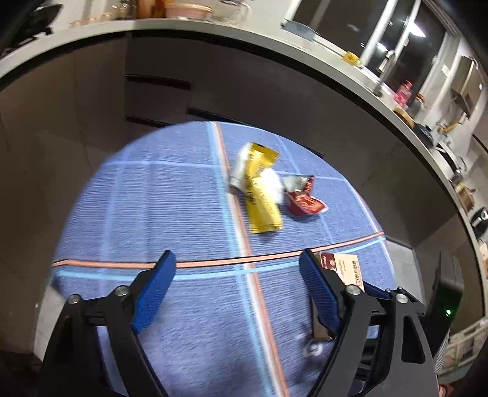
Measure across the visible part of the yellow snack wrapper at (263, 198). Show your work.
Actual size ≈ 12.0 cm
Opposite edges: (260, 144), (265, 232)
Size in pixels = √((265 - 260)² + (232 - 144)²) = 88 px
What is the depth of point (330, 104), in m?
0.619
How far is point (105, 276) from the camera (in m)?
0.144
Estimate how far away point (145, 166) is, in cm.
24.6
